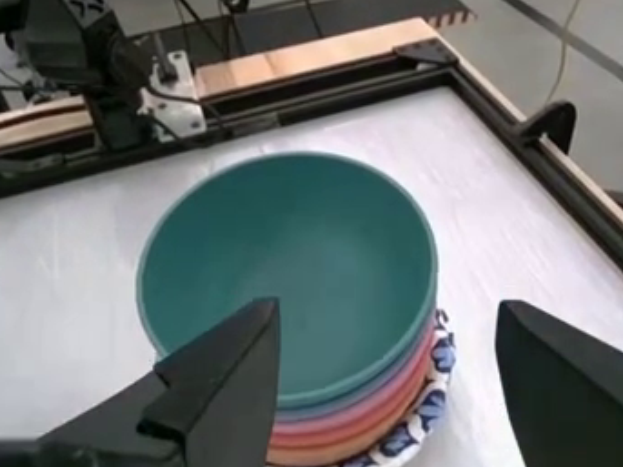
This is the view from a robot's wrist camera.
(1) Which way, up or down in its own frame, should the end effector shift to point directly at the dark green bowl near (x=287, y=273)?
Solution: You'd move down.
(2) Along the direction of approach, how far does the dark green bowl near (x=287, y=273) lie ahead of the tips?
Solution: Looks like 9.1 inches.
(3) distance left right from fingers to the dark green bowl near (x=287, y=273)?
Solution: It comes to 1.4 inches to the left.
